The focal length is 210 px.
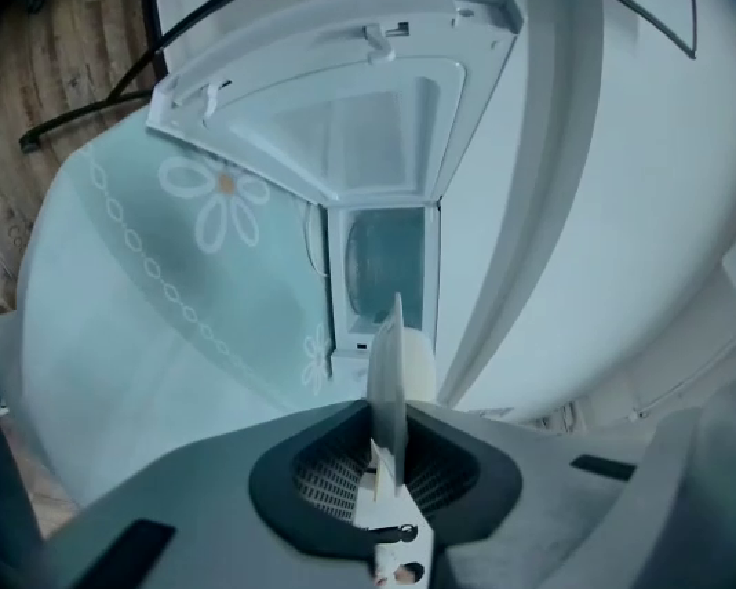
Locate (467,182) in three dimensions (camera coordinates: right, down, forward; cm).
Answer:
(35.6, -40.7, 65.4)

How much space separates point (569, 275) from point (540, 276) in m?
0.151

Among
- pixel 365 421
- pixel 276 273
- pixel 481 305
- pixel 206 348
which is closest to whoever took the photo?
pixel 365 421

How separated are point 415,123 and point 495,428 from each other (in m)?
0.226

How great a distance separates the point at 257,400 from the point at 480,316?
49.05 inches

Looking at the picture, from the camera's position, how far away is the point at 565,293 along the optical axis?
73.7 centimetres

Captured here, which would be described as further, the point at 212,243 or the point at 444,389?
the point at 444,389

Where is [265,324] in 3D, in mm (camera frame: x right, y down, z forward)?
(-148, 43, 284)

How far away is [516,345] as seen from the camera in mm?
1070

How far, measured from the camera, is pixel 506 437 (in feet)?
0.171

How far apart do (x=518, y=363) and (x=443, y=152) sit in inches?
62.02

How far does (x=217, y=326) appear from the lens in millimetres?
201

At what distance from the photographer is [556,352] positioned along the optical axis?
1.099m

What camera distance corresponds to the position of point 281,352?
1.053 ft

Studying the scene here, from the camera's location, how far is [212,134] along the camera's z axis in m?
0.138

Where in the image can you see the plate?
(387, 362)

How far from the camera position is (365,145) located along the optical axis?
0.208m
